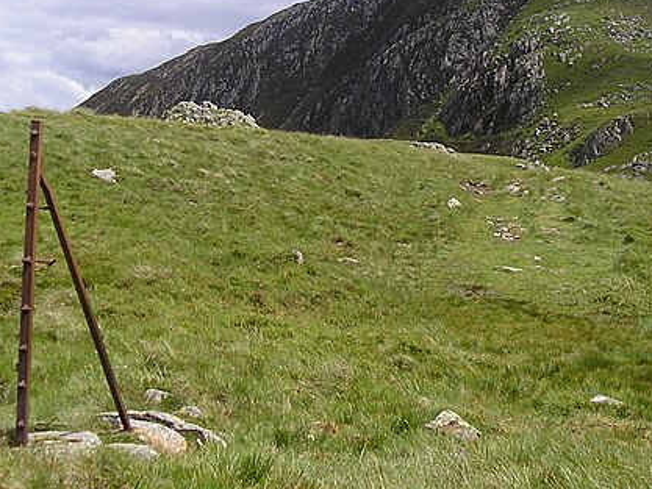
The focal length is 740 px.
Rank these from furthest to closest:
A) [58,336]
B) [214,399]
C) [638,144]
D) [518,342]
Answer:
[638,144] > [518,342] > [58,336] > [214,399]

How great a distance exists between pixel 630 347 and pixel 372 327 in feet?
23.3

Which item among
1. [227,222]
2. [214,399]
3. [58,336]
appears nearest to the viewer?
[214,399]

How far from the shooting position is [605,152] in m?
76.1

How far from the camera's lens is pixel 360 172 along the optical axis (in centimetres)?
3671

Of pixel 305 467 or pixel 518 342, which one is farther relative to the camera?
pixel 518 342

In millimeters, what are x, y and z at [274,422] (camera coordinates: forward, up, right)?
(12986, -2999, -871)

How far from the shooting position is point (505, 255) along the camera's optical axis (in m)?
29.3

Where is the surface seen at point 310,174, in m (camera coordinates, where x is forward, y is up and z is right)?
(35.07, 3.38, -0.73)

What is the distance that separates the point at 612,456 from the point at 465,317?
41.2ft

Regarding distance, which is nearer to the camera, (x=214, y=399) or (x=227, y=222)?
(x=214, y=399)

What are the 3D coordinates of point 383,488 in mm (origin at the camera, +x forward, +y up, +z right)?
(7182, -2258, 544)

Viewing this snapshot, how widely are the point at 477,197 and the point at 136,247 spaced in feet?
63.7

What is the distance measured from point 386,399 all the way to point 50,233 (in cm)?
1431

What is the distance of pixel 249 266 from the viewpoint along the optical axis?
25.0m

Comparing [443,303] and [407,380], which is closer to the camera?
[407,380]

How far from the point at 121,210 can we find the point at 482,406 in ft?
54.2

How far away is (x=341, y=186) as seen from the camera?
3430cm

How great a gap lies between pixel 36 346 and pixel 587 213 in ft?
86.8

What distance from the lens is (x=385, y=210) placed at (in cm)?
3282

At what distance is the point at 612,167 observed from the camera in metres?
69.6

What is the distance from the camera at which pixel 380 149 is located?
41.7 meters

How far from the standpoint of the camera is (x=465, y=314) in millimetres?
23297
